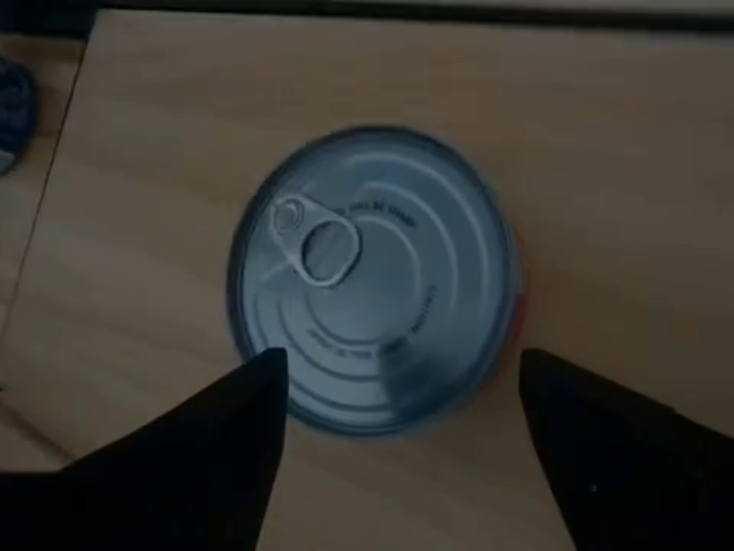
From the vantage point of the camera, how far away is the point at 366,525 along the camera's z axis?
0.165 metres

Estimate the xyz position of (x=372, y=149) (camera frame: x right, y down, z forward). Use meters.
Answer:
(0.001, -0.035, 0.139)

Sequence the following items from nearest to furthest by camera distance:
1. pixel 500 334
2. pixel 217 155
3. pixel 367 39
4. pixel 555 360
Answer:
pixel 555 360 → pixel 500 334 → pixel 367 39 → pixel 217 155

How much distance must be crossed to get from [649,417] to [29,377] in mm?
271

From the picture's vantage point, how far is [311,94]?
196mm

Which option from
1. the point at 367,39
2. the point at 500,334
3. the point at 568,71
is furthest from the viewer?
the point at 367,39

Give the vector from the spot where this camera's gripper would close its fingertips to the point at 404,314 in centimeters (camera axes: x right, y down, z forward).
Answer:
(0.1, -0.9, 2.1)

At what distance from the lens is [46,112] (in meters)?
0.332

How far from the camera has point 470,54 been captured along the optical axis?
17.1cm

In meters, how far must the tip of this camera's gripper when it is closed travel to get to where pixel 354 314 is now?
0.030

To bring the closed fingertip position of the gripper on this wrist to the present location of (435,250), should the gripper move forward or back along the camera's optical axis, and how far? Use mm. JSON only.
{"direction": "forward", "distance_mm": 19}

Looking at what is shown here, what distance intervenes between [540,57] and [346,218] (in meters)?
0.085

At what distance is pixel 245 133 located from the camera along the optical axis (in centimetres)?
20.7

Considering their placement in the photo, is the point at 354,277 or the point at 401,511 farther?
the point at 401,511

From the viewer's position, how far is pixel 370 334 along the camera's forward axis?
0.133 m

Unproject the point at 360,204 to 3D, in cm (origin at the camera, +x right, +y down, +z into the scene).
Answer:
(-0.2, -2.0, 13.9)

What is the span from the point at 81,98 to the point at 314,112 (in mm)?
205

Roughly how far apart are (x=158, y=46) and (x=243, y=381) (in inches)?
8.38

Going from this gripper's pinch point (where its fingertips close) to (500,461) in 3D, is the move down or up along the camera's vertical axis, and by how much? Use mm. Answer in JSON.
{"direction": "down", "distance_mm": 37}

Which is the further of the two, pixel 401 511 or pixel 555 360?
pixel 401 511

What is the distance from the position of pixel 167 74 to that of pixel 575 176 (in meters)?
0.186

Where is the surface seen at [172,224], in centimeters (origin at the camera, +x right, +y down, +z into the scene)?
(-8.6, -2.2, 21.7)

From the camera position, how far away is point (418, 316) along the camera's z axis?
5.06 inches

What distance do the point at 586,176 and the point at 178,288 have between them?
0.534 ft

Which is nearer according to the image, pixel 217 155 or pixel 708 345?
pixel 708 345

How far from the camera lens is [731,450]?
63 mm

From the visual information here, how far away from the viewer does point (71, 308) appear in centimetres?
23.6
